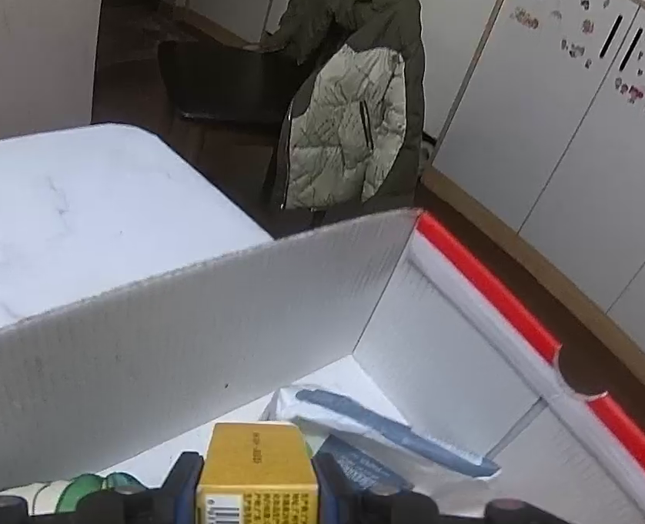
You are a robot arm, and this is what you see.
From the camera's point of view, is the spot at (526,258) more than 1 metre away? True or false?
True
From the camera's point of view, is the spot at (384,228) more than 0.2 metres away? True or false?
True
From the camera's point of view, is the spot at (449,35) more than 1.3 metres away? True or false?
True
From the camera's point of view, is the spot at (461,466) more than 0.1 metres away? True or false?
True
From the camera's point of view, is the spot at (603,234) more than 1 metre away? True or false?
True
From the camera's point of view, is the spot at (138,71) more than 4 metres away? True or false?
False
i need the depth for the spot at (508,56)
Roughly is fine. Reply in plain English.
Roughly 1.7 metres from the viewpoint.
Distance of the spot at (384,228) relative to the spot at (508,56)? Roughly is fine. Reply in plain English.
I get 1.7 metres.
